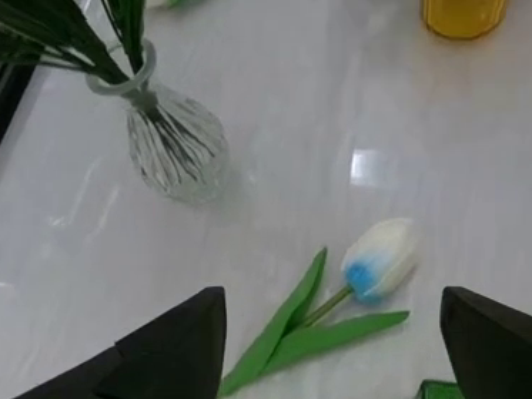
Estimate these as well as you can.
[request] If the camera panned left, would the vase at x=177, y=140's distance from the centre of the view grow?
[reply] no
[request] To keep a napkin apart from the vase, which side of the photo, left or right, should it be placed on?
[reply] right
